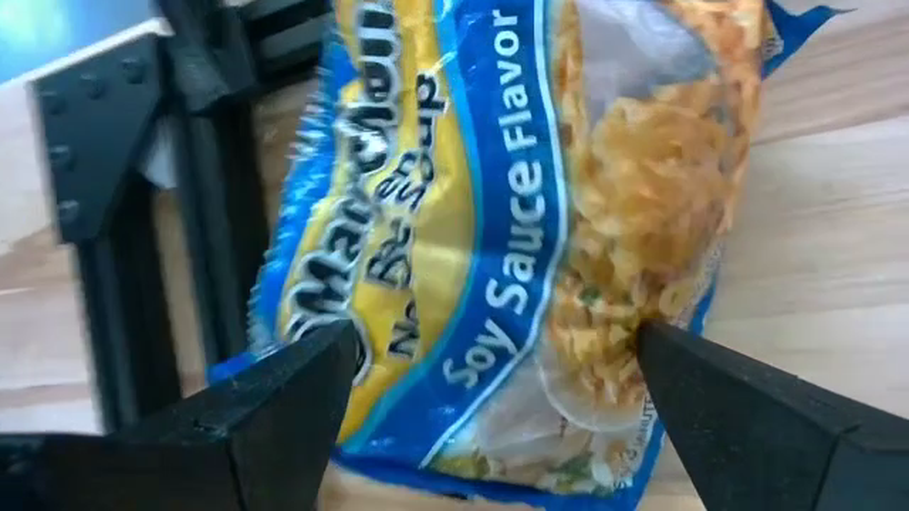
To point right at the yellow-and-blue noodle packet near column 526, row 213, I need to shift 0.4 centimetres right and 3.1 centimetres up.
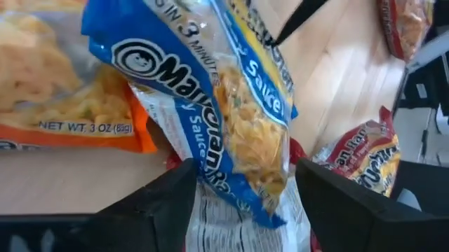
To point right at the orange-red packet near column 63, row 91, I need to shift 6.9 centimetres left and 4.0 centimetres up.
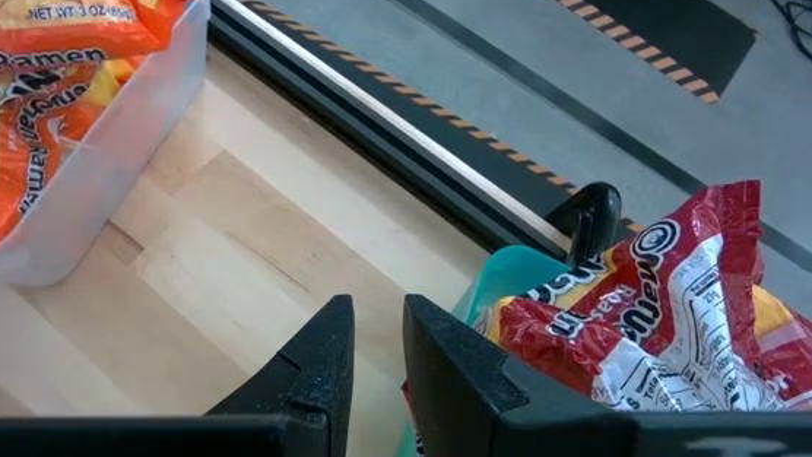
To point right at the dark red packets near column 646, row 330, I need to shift 7.1 centimetres right and 1.2 centimetres down.
